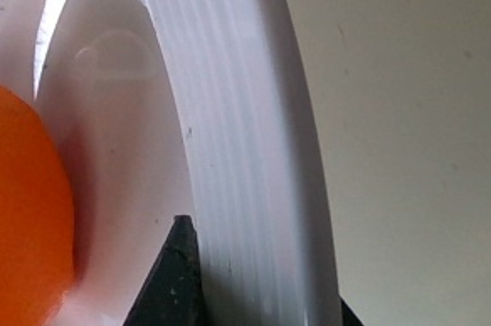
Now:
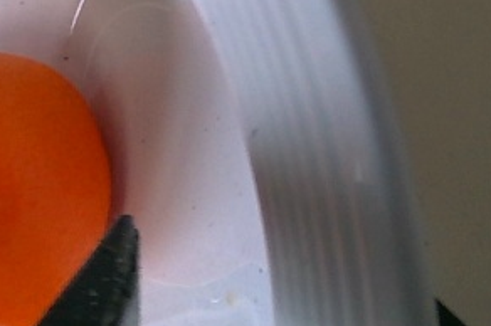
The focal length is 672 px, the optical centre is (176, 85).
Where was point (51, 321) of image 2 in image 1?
on the gripper
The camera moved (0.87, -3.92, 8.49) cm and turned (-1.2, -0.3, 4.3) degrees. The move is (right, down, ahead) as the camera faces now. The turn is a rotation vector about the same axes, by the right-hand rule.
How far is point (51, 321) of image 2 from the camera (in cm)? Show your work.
Same point in image 1: it moves with the camera, so can't triangulate
Depth ≈ 7.5 cm
